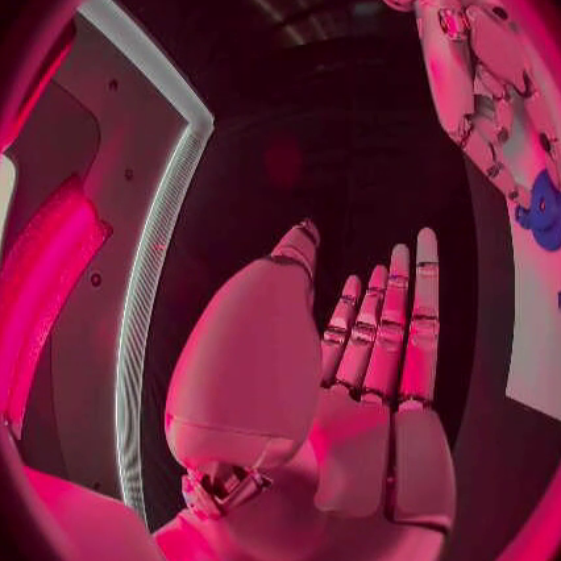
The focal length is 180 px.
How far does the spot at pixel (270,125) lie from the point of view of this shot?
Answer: About 104 cm from the camera.
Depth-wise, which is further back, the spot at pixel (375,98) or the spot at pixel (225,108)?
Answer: That would be the spot at pixel (225,108).
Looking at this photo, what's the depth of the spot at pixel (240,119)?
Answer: It's 129 cm away.
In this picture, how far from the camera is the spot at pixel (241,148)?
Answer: 111 cm or so.
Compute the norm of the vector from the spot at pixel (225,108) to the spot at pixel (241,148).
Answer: My estimate is 78 cm.
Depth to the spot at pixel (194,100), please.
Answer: 125 cm from the camera.
